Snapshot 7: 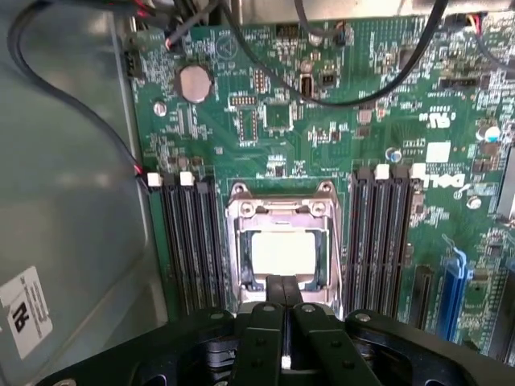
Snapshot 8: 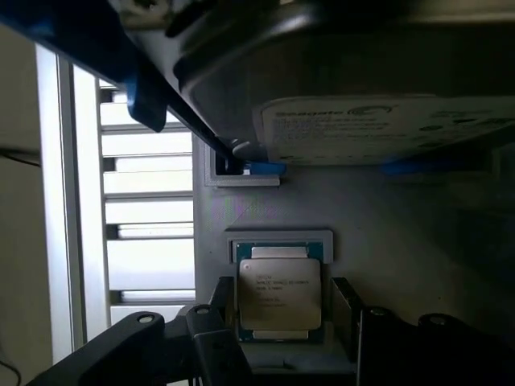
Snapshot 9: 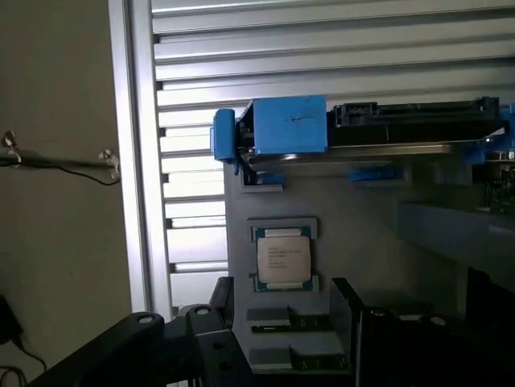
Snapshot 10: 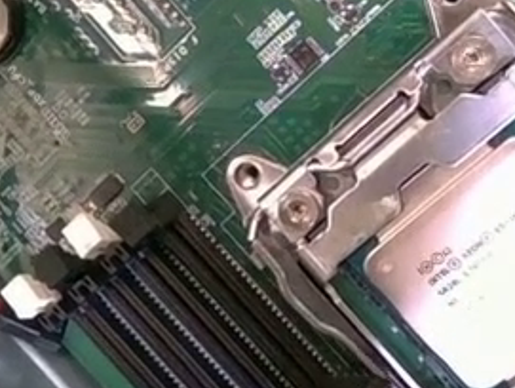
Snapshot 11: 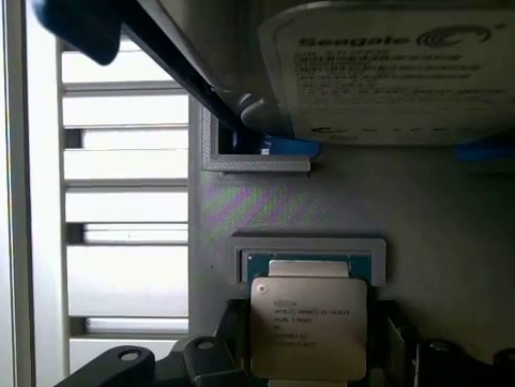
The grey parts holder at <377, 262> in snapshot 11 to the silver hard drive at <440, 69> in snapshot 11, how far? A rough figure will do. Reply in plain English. Roughly 102 millimetres.
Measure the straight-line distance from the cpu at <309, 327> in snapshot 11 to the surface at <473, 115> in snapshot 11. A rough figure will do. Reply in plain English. approx 91 millimetres
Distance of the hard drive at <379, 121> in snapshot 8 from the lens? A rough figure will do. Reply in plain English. Estimated at 69 millimetres.
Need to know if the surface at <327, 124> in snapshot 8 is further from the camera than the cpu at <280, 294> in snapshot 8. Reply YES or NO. NO
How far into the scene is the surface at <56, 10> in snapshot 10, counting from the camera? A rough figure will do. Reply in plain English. Its depth is about 165 millimetres.
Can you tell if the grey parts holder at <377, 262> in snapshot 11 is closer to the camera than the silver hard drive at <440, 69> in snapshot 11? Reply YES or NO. NO
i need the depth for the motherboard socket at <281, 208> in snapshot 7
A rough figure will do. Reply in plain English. Roughly 205 millimetres from the viewpoint.
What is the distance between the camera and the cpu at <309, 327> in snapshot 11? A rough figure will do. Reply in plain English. Approximately 147 millimetres.
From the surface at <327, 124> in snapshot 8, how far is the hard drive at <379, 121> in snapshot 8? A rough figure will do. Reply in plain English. Estimated: 11 millimetres.
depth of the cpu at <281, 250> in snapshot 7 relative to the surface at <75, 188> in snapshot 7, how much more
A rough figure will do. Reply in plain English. Roughly 67 millimetres farther from the camera.
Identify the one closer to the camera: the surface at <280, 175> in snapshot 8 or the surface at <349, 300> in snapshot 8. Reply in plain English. It looks like the surface at <349, 300> in snapshot 8 is nearer.
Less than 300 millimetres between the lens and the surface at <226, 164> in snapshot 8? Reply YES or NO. YES
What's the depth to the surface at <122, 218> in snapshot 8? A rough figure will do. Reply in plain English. I'd estimate 186 millimetres.
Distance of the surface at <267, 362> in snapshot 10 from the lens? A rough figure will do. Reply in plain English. It's roughly 169 millimetres from the lens.
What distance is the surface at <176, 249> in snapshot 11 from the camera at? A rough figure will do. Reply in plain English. Depth: 175 millimetres.
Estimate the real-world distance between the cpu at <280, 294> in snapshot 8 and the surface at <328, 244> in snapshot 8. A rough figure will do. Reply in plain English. My estimate is 36 millimetres.
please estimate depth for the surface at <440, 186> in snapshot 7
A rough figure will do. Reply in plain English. About 197 millimetres.
